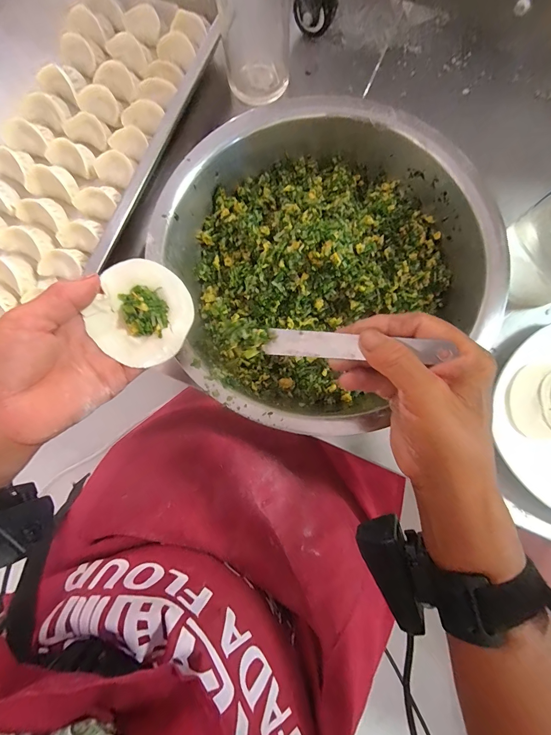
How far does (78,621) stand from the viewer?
239mm

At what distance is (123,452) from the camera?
402 mm

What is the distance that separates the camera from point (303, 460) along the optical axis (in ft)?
1.365

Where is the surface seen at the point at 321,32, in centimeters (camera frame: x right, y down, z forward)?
(5.4, -39.4, 39.0)

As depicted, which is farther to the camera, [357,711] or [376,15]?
[376,15]

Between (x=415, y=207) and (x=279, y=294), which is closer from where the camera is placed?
(x=279, y=294)

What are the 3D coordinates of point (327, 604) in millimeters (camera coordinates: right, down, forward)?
(53, 243, 339)

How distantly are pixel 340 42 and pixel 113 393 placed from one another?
1.581ft

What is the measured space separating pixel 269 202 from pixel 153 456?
0.992 ft

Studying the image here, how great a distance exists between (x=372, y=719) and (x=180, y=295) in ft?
3.525

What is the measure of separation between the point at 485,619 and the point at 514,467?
0.170 meters

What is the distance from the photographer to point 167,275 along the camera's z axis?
23.7 centimetres

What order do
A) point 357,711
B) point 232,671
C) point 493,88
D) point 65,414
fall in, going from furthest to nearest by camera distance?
point 493,88 > point 357,711 > point 232,671 > point 65,414

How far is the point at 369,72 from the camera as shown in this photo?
15.57 inches

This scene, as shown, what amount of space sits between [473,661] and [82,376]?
282 mm

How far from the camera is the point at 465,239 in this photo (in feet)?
0.948

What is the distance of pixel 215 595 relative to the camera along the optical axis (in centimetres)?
26.6

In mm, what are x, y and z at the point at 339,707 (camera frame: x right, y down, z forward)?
(60, 316, 307)

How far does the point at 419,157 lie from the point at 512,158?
154 mm

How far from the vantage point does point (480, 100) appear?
0.380 m

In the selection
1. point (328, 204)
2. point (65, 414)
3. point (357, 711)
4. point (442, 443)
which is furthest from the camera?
point (357, 711)

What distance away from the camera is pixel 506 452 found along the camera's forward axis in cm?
30.3

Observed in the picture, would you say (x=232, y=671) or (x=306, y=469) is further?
(x=306, y=469)
